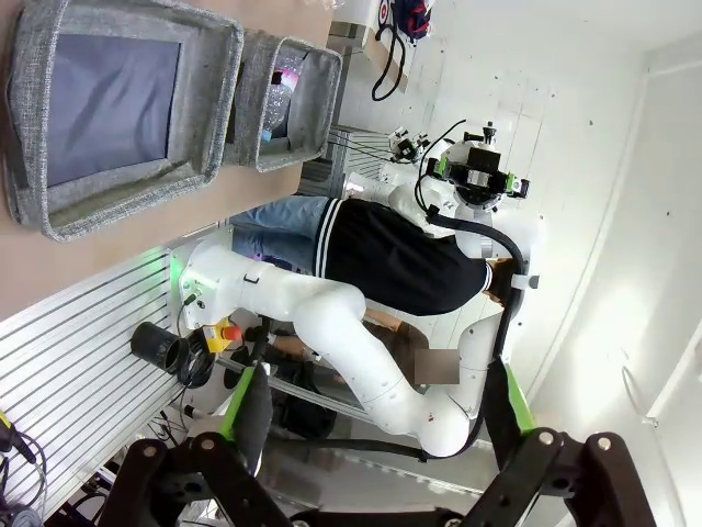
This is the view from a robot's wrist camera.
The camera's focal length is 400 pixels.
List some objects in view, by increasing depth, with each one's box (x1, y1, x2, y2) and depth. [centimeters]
gray fabric basket: [5, 0, 244, 242], 43.9 cm
clear plastic bottle: [261, 49, 303, 142], 64.1 cm
black cup: [131, 322, 189, 374], 72.7 cm
gray fabric basket: [223, 30, 342, 172], 79.6 cm
red emergency stop button: [222, 325, 242, 341], 97.2 cm

